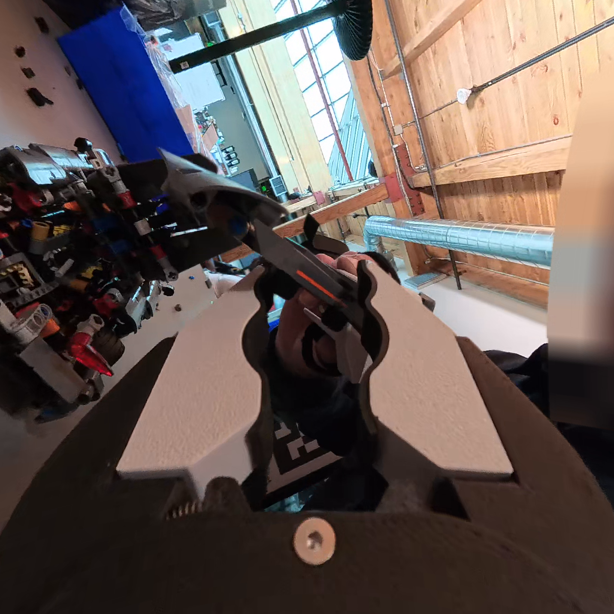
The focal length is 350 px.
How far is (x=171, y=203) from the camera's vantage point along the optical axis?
0.614 feet

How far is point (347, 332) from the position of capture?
17.3cm

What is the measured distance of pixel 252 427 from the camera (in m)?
0.070

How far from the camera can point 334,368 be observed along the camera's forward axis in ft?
0.873

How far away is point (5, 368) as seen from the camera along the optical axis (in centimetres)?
14.7

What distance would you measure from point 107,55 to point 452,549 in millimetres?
651

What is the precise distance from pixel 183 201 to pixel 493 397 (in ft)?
0.357

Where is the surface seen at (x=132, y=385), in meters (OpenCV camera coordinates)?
(-0.040, 0.018, 0.081)

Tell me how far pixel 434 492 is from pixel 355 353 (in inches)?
4.95

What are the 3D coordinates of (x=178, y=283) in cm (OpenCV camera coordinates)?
(-19.8, -3.6, 54.2)

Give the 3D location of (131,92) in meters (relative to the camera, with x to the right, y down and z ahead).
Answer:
(-0.256, -0.313, 0.509)

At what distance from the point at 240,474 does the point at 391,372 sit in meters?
0.040

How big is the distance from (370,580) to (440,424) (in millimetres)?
33

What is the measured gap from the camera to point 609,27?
6.247 ft

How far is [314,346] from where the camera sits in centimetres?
26.0

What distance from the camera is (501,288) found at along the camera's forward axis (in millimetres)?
3398

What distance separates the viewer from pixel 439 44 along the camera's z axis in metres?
3.222

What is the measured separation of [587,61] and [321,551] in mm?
3106
